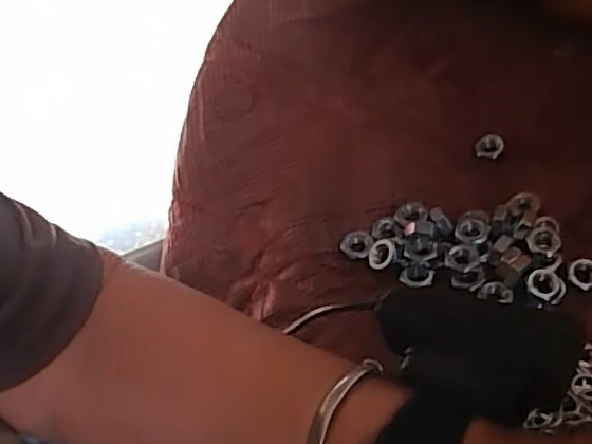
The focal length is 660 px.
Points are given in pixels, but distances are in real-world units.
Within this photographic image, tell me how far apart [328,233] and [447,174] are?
0.075 m

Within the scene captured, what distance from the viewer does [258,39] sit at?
0.445 metres

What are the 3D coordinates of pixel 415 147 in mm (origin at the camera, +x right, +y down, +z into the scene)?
(69, -42, 373)

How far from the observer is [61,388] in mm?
271

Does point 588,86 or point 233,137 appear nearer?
point 588,86

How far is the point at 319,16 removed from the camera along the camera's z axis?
44.3 centimetres

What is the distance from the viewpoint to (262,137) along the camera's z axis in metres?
0.412

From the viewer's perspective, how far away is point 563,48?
39.7cm

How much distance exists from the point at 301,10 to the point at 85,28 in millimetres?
1682

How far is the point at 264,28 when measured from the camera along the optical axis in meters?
0.448

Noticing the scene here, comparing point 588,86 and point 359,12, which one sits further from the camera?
point 359,12

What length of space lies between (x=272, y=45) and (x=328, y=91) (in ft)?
0.180

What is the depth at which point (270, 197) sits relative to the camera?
1.263 feet

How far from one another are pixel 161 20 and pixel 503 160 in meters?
1.727

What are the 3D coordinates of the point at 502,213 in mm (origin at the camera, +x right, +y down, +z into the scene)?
(103, -5, 317)

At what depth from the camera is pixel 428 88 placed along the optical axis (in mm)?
395

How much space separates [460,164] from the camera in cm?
36.0

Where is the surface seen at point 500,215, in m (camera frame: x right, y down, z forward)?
(0.102, -0.004, 0.317)

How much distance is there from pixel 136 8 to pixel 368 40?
162.4 cm

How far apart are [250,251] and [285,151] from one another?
0.064 metres
